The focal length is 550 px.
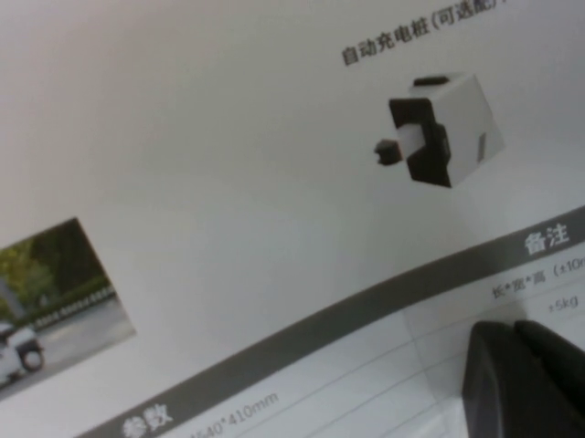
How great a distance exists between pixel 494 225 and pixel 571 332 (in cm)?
2.9

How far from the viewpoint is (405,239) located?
106 millimetres

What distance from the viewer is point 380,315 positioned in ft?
0.358

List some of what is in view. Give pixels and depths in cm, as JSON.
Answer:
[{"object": "printed page", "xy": [229, 182], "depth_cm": 9.9}]

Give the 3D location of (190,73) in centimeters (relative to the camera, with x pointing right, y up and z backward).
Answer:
(-1.7, 2.6, -9.4)

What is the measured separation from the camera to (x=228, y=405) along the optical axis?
108 mm

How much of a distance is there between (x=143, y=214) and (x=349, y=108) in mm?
41

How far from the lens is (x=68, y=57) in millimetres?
91

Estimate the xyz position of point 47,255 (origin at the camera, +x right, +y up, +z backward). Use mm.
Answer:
(-42, -5, -97)

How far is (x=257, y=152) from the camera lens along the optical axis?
98 mm

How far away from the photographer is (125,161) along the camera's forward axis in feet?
0.313

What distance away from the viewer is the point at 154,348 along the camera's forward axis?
0.103m

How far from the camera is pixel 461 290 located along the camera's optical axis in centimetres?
11.1

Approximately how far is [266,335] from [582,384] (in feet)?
0.177

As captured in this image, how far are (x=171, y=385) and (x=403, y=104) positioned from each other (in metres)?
0.068
